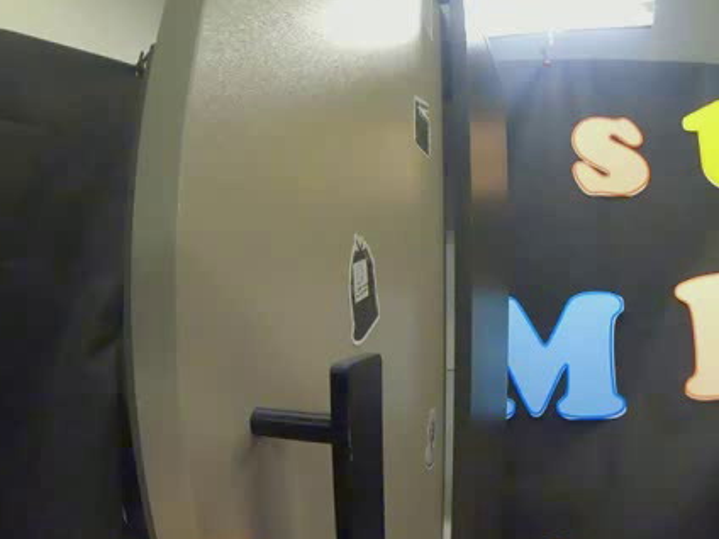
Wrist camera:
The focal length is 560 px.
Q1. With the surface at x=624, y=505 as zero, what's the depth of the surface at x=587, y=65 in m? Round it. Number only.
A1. 0.26

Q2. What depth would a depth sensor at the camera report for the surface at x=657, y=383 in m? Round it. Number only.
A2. 0.79

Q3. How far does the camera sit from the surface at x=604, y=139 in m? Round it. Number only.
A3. 0.96

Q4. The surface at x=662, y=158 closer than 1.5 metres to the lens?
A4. yep

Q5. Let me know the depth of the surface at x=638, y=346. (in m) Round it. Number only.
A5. 0.83

